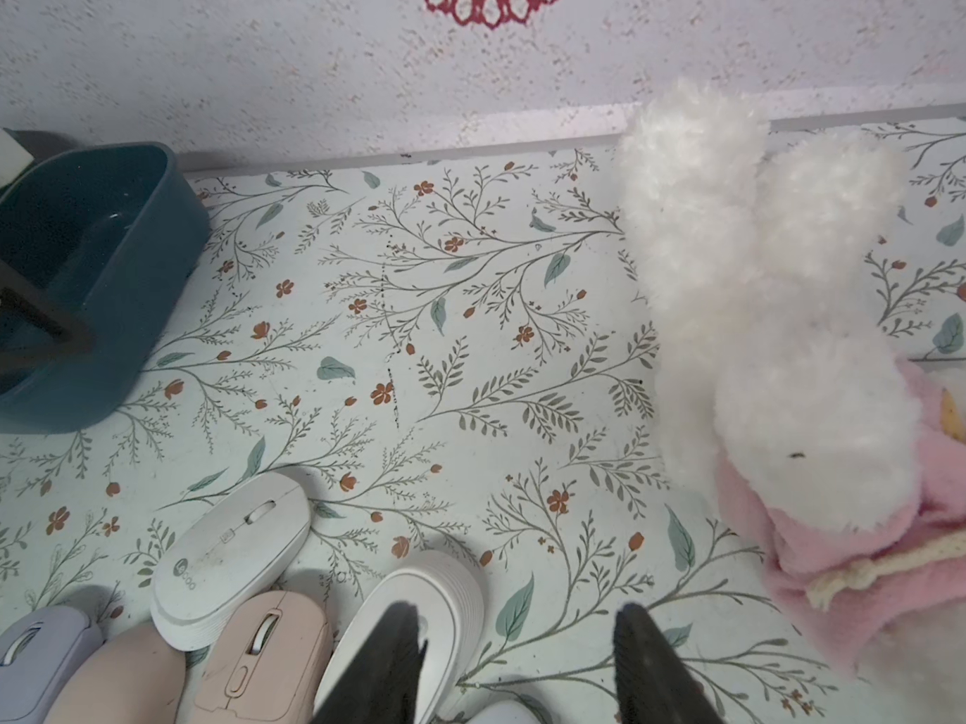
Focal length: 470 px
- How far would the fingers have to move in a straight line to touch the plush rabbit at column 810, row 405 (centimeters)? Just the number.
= 9.2
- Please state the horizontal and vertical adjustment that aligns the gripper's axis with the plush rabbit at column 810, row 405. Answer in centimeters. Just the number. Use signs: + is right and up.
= (7.7, 2.3)
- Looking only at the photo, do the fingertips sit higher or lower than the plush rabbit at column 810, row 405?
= lower
